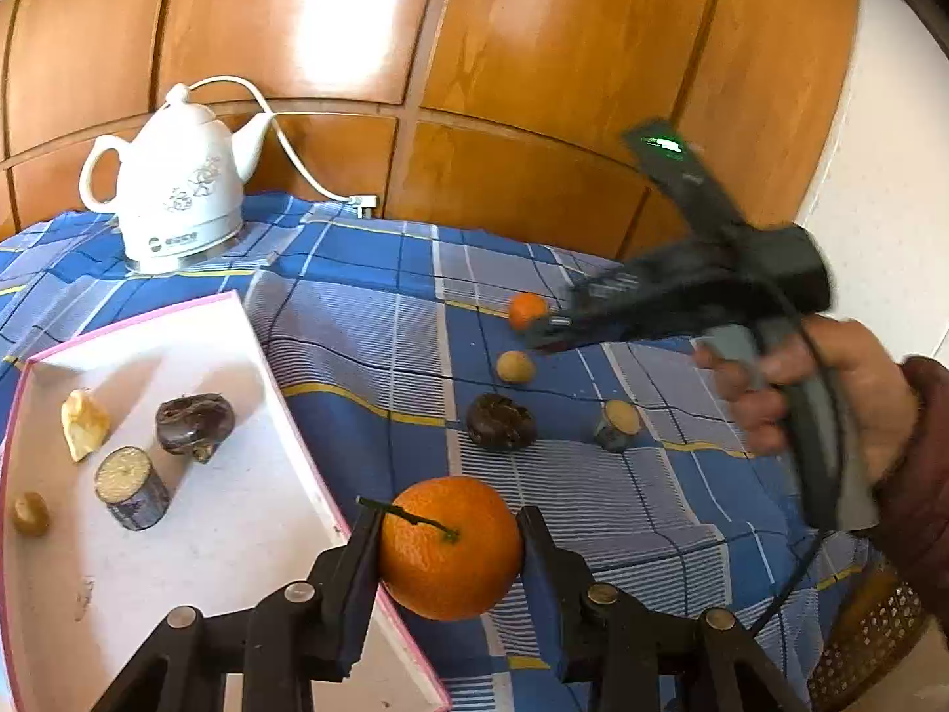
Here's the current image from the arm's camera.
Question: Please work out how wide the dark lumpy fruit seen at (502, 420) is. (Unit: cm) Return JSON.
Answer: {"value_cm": 4.6}

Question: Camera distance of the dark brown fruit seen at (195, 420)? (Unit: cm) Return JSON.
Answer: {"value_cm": 17.6}

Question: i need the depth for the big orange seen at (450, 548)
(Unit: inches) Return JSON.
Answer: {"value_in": 3.6}

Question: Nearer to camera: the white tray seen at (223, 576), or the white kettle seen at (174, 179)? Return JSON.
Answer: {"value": "white tray"}

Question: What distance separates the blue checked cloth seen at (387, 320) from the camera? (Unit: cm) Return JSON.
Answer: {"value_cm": 33.0}

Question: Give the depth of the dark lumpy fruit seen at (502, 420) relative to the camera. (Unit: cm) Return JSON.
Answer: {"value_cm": 24.1}

